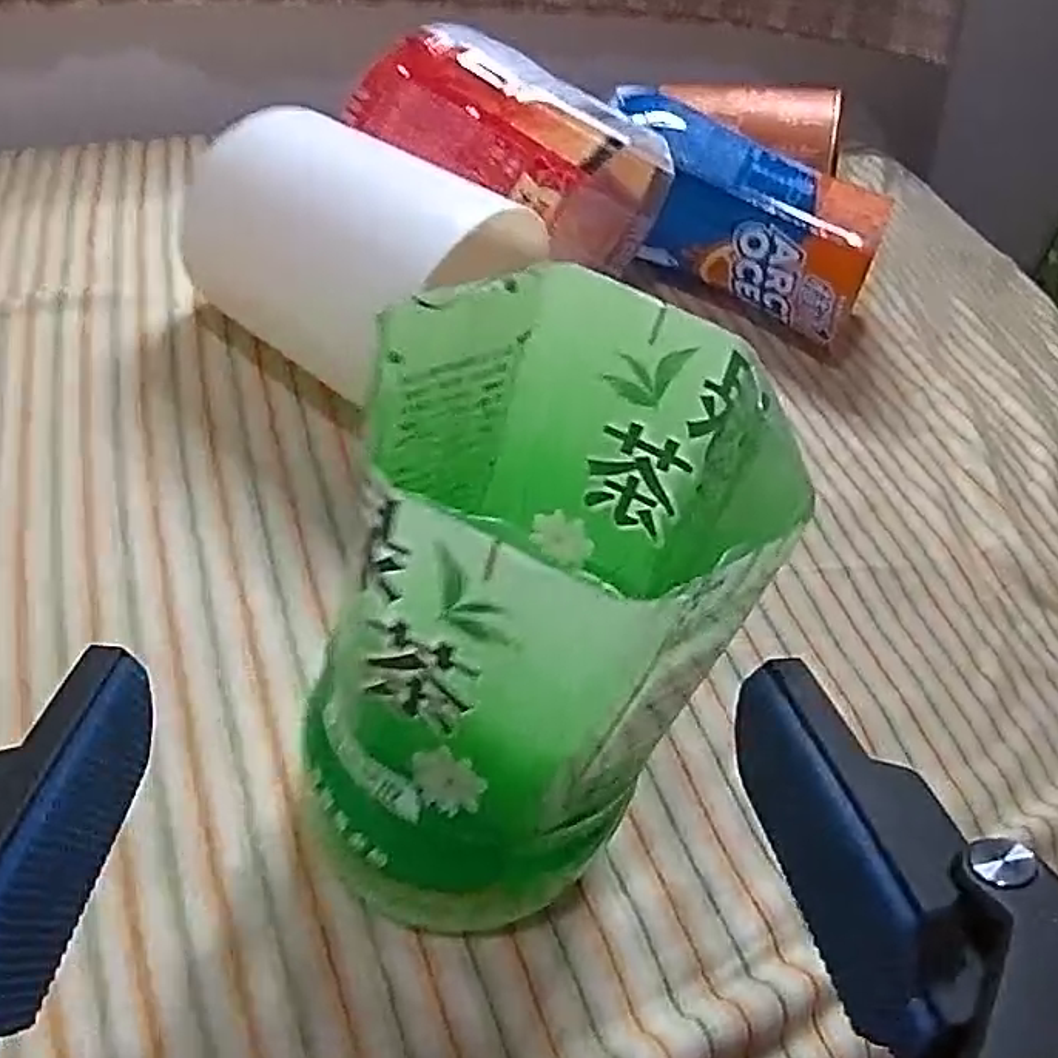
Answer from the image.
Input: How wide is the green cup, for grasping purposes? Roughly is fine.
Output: Around 5 cm
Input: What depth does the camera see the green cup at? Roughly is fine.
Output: Around 14 cm
